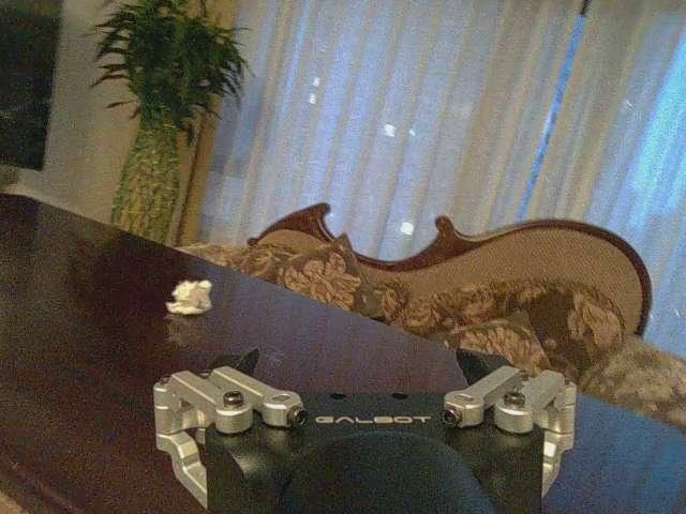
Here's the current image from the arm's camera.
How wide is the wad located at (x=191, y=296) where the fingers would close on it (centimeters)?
4.3 cm.
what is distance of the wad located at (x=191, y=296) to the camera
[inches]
17.9 in.
